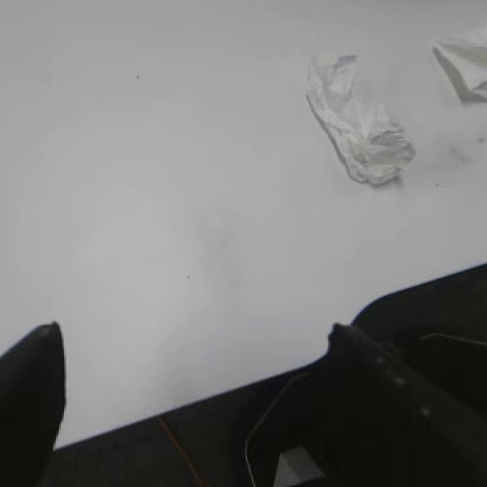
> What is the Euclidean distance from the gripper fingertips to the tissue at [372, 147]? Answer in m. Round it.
~0.26 meters.
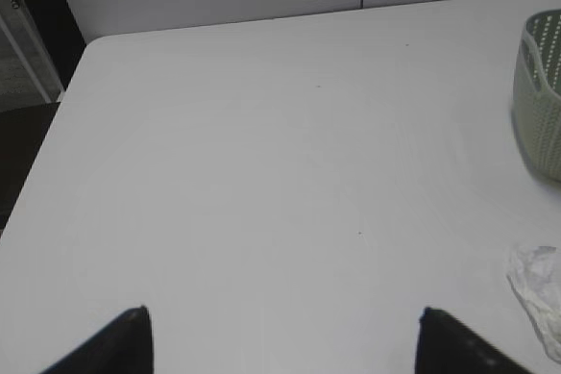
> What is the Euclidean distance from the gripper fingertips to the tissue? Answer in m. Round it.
~0.31 meters.
